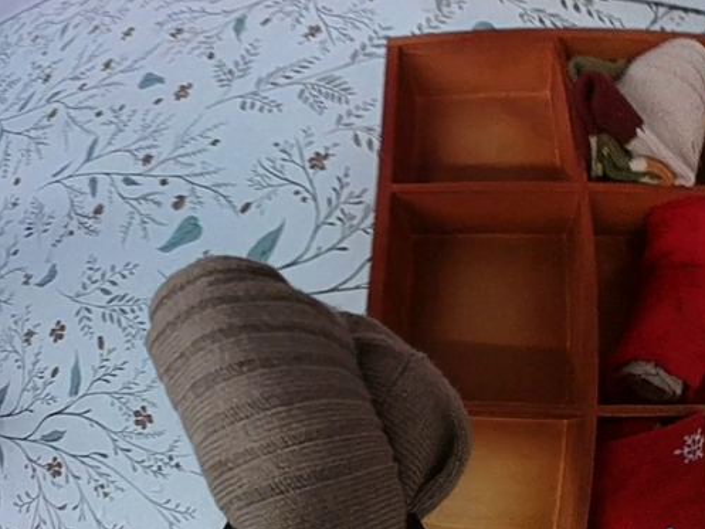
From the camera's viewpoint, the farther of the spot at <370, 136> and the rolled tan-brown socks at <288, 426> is the spot at <370, 136>.
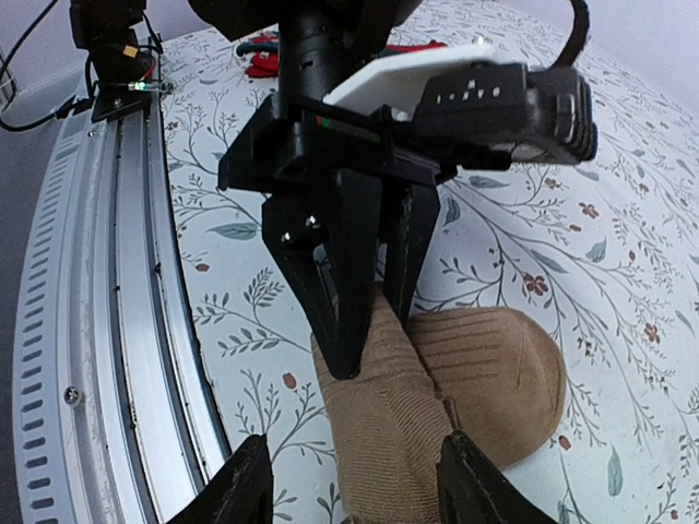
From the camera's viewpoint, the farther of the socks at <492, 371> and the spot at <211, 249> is the spot at <211, 249>.
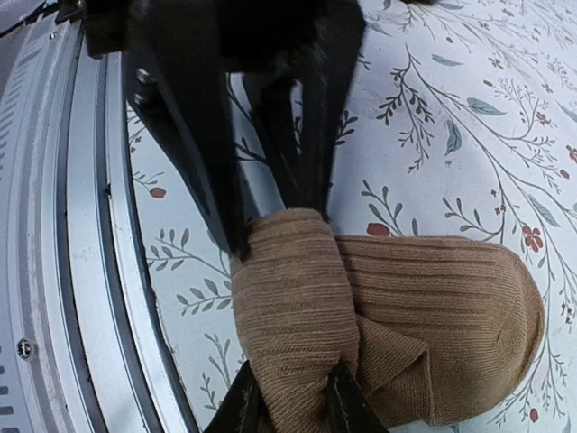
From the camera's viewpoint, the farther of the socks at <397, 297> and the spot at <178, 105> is the socks at <397, 297>.
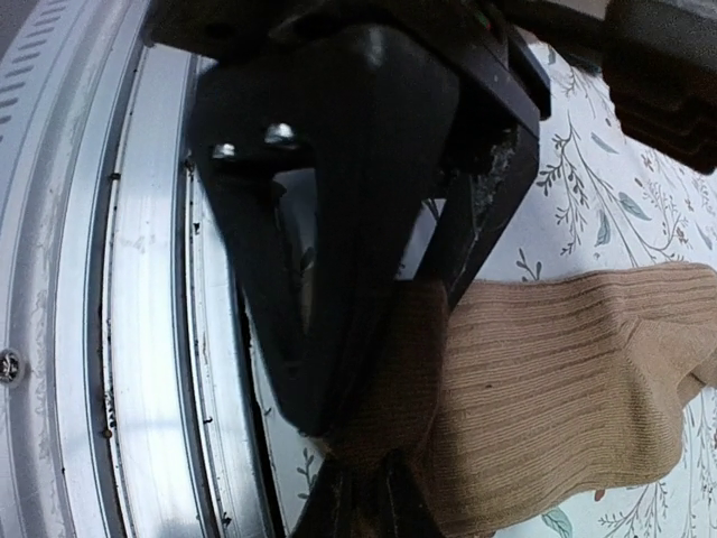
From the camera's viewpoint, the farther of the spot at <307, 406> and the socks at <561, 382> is the socks at <561, 382>.
